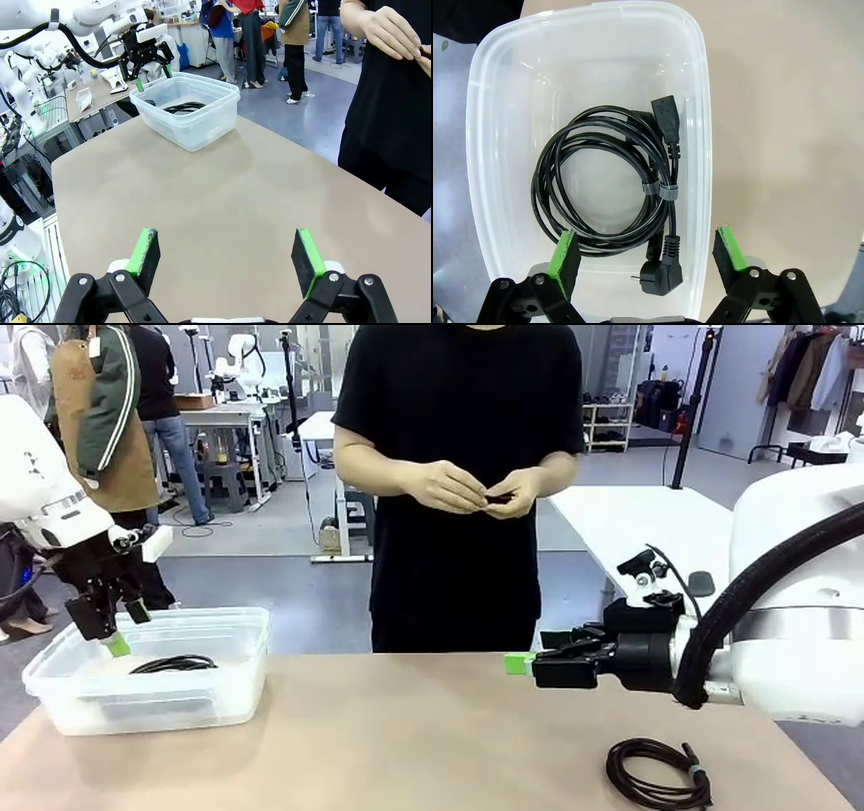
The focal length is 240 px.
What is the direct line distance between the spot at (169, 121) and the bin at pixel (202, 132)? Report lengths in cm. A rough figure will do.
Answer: 9 centimetres
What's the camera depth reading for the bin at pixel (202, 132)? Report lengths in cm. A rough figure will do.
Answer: 60 centimetres
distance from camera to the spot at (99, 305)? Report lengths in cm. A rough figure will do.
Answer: 8 centimetres
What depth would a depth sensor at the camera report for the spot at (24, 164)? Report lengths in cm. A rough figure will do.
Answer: 166 centimetres
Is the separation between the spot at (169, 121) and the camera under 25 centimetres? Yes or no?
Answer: no
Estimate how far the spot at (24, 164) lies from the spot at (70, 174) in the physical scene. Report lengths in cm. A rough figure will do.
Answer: 161 centimetres
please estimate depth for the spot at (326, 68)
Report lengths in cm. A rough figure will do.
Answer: 351 centimetres
